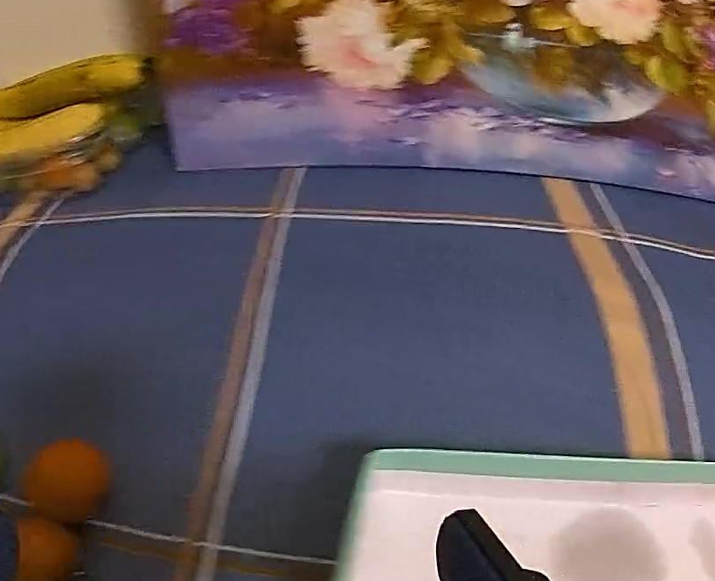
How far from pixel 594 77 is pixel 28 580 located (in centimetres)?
45.7

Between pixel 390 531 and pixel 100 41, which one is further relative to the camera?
pixel 100 41

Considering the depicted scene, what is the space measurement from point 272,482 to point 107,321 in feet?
0.471

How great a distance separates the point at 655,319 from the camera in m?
0.284

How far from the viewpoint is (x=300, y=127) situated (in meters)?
0.390

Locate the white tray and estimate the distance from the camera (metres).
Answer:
[619, 490], 0.203 metres

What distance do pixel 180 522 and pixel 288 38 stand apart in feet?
1.057

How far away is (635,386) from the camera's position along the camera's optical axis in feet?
0.824

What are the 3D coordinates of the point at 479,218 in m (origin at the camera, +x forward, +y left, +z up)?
(0.352, -0.083, 0.048)

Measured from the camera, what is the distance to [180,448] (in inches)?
8.92

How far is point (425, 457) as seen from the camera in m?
0.199

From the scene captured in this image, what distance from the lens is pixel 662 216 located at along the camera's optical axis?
37.0 cm

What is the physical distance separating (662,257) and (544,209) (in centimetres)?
9.2

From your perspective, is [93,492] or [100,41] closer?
[93,492]

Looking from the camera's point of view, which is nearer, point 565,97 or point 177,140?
point 565,97

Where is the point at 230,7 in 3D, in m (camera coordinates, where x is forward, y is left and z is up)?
(0.343, 0.079, 0.208)

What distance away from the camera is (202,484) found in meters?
0.214

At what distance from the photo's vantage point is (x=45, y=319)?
28.6 cm
